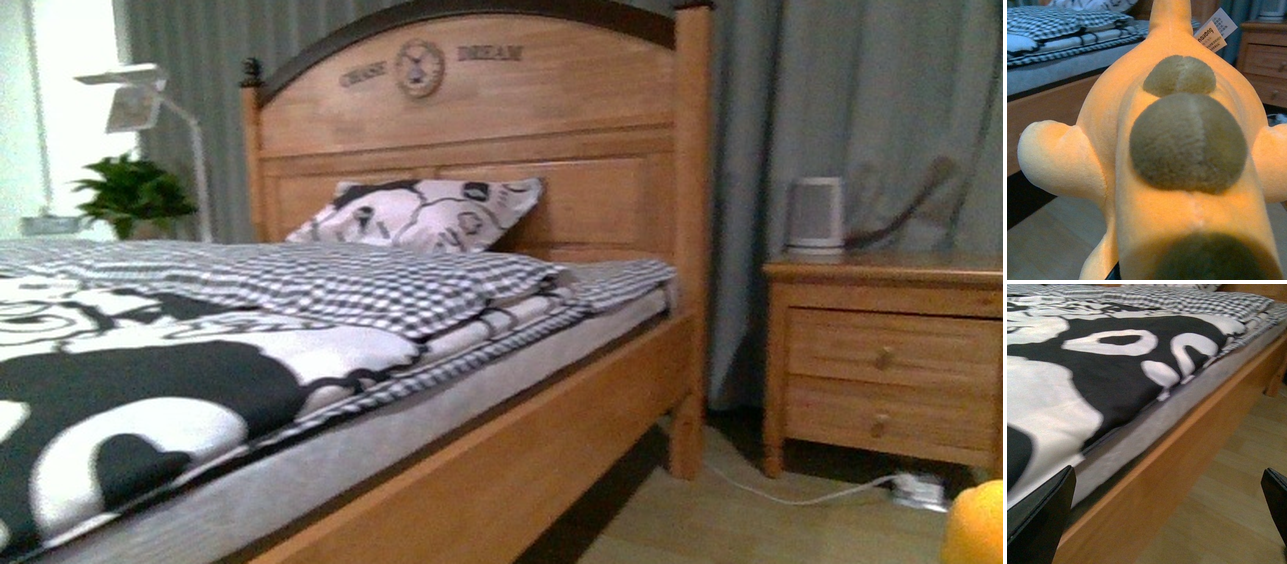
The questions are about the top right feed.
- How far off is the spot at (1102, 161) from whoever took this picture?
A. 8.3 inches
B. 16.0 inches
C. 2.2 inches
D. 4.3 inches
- D
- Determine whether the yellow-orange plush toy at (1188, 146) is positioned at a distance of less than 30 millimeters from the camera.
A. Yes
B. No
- B
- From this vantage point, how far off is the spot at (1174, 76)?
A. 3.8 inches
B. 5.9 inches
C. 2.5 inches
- C
